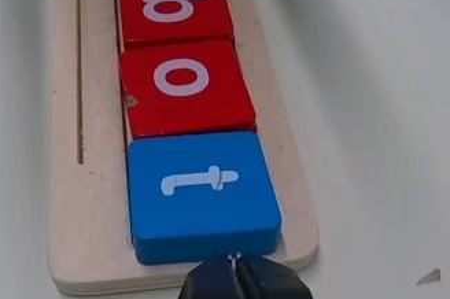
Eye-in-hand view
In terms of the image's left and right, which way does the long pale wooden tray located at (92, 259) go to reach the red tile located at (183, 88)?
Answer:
Right
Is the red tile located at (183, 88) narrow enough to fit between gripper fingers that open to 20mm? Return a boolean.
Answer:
False
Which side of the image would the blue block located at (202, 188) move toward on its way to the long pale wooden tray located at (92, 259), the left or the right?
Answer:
Left
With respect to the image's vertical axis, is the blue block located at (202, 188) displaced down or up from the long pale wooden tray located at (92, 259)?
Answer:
Up
